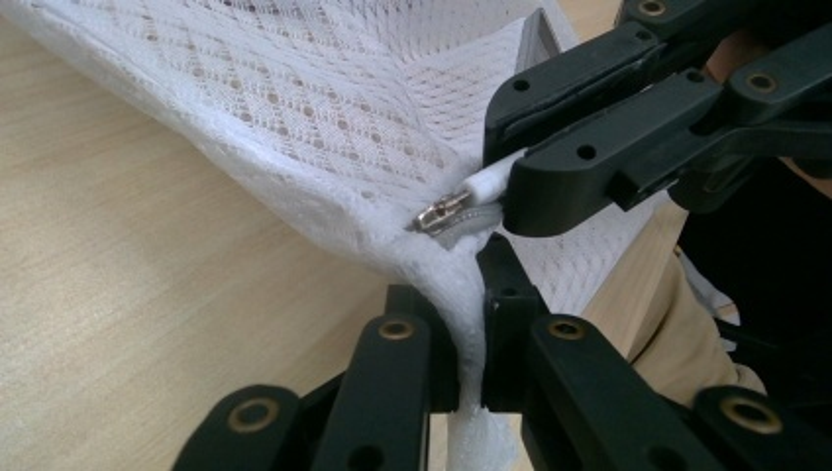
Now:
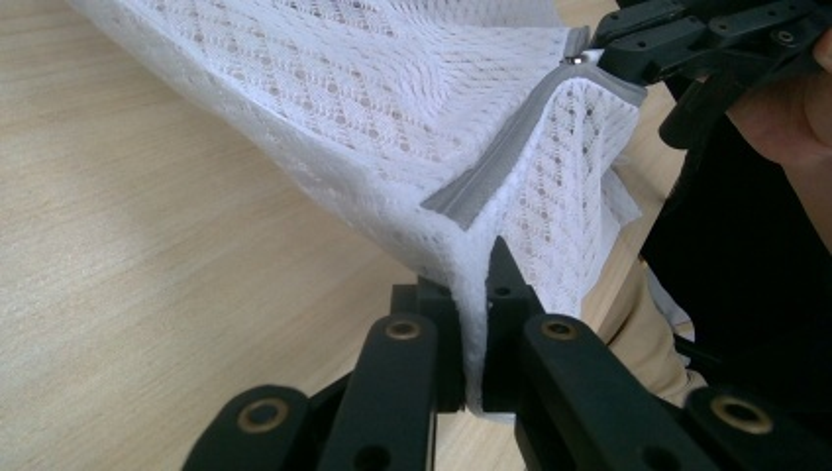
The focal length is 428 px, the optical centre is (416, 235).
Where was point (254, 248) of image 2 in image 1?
[252, 285]
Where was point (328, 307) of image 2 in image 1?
[337, 341]
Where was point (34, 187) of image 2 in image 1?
[10, 243]
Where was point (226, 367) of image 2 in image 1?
hidden
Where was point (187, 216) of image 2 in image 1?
[178, 258]
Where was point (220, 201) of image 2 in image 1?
[213, 237]
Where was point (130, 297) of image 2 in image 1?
[120, 352]
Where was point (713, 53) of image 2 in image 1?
moved
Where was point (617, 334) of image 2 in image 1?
[656, 338]
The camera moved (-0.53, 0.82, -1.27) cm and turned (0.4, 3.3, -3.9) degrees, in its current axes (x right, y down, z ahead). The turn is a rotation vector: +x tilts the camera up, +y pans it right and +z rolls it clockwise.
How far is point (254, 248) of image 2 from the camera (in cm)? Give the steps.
In image 1: (252, 285)
Lens distortion: small
Without the rotation = (252, 285) rotated by (-0.4, -3.3, 3.9) degrees = (220, 277)
Parallax in x = 220 - 254 = -34 px
Pixels from centre = 220 - 416 = -196 px
Depth = (focal length × move right - pixels from centre × move ahead) / parallax = (428 × (-0.53) - (-196) × (-1.27)) / (-34) = (-226.84 - 248.92) / (-34) = -475.76 / (-34) = 14.0 cm
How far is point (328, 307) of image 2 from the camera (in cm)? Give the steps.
In image 1: (337, 341)
Lens distortion: small
Without the rotation = (337, 341) rotated by (-0.4, -3.3, 3.9) degrees = (304, 339)
Parallax in y = 339 - 307 = 32 px
Pixels from centre = 339 - 235 = 104 px
Depth = (focal length × move down - pixels from centre × move ahead) / parallax = (428 × 0.82 - 104 × (-1.27)) / 32 = (350.96 - (-132.08)) / 32 = 483.04 / 32 = 15.1 cm
